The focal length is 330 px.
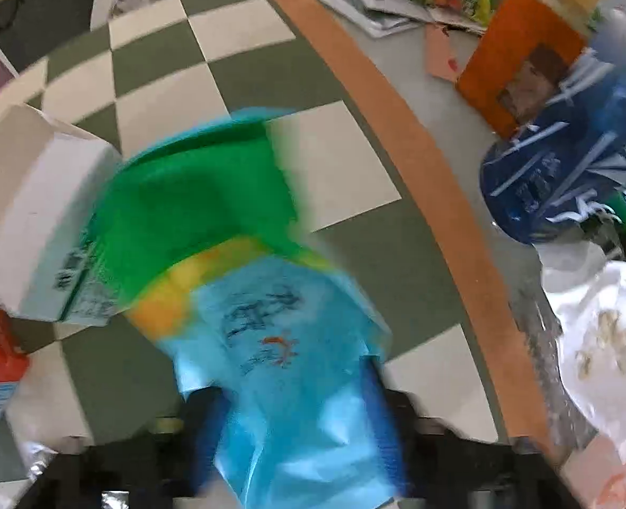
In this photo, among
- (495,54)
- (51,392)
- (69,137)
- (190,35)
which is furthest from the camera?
(190,35)

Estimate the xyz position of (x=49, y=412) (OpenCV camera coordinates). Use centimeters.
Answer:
(-15.9, 9.2, 13.2)

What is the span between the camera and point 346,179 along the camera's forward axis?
184mm

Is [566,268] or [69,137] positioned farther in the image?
[566,268]

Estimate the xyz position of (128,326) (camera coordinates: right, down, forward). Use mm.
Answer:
(-99, 37, 153)

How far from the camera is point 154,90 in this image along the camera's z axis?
195 mm

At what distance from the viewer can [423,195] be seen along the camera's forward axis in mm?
185

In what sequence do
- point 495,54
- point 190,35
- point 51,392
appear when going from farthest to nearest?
point 190,35 > point 495,54 > point 51,392

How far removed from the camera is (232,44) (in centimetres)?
21.1

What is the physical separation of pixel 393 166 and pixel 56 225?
0.176 meters

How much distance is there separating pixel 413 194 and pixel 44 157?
0.611 feet

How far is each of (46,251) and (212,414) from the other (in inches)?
3.30

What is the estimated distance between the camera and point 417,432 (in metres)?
0.074

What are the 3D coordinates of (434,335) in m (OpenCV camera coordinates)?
(0.066, 0.043, 0.164)

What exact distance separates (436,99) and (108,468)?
0.857 ft

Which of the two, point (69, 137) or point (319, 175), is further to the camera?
point (319, 175)

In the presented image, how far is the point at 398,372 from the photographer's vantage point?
0.157 meters

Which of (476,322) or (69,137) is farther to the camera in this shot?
(476,322)

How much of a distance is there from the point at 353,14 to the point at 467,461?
0.302 meters

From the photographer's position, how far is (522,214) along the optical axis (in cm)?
15.8

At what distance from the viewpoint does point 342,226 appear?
176mm

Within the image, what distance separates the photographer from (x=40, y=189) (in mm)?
87

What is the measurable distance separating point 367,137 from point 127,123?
16.1 cm
